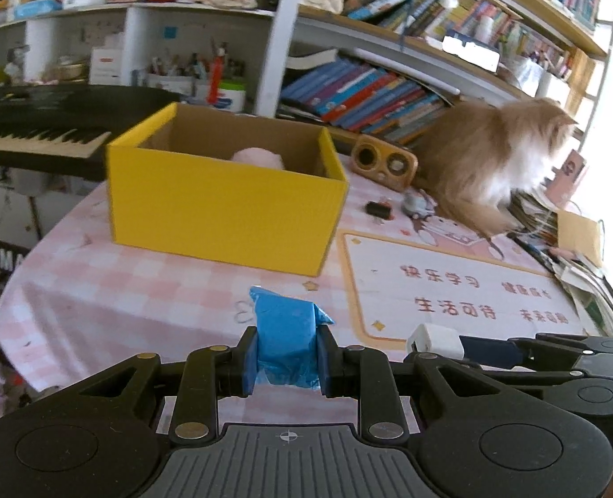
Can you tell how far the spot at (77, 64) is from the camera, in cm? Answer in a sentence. From the lens, the spot at (77, 64) is about 73.0 centimeters away.
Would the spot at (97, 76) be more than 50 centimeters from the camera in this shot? yep
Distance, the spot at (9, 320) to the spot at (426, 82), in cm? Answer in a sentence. The actual distance between the spot at (9, 320) and the spot at (426, 82) is close to 98.0 centimeters.
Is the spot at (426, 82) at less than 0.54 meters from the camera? nope
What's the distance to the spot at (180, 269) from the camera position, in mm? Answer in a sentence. The range from the camera to the spot at (180, 269) is 329 millimeters.
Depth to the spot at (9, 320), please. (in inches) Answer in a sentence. Seen from the camera, the spot at (9, 320) lies at a depth of 10.4 inches.
